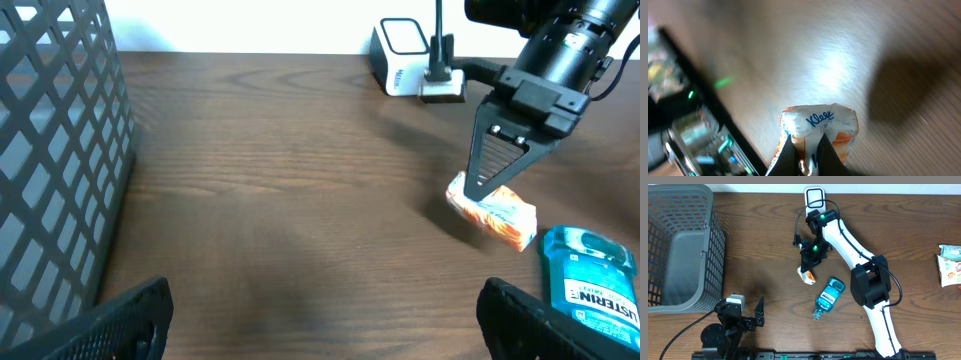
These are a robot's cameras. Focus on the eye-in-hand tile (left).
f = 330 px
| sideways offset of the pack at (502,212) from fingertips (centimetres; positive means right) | 15.6 |
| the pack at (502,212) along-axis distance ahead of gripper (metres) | 0.168 |
